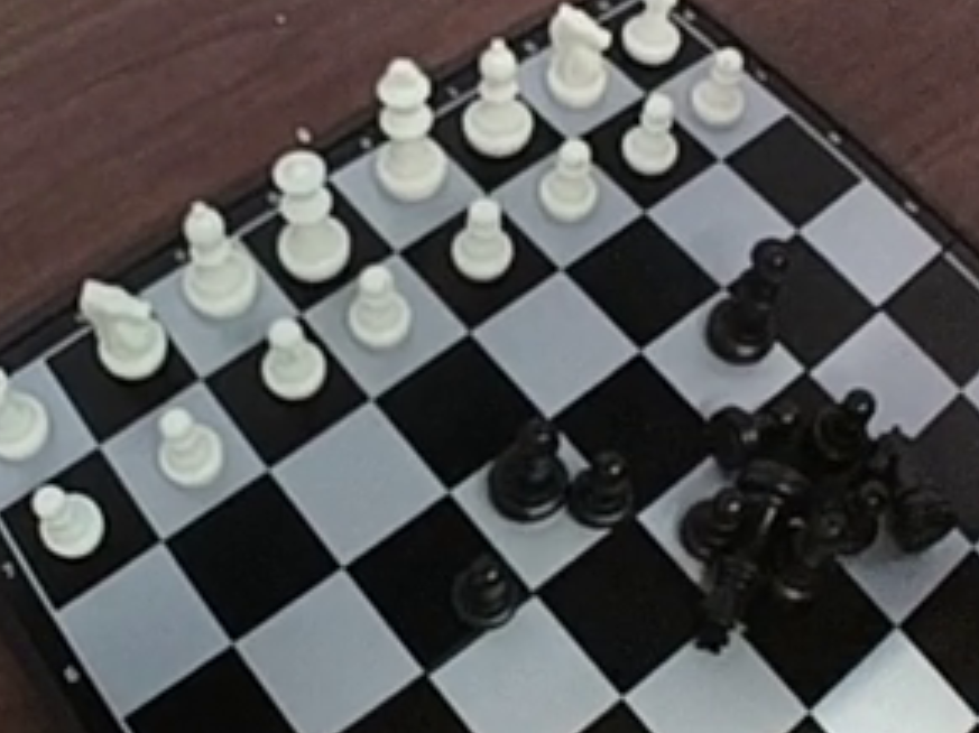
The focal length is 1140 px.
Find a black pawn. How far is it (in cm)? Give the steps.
Pixel: (526, 485)
Edge pixels: (503, 450), (564, 503)
Apparent span = √((564 − 503)² + (503 − 450)²) = 81 px
Real span ≈ 2.0 cm
Depth = focal length × real span ÷ apparent span = 1140 × 2.0 ÷ 81 = 28.1 cm
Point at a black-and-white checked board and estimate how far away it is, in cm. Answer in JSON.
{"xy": [257, 627], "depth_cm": 25.7}
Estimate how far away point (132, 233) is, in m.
0.335
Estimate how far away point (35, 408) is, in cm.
28.2
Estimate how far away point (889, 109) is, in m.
0.346
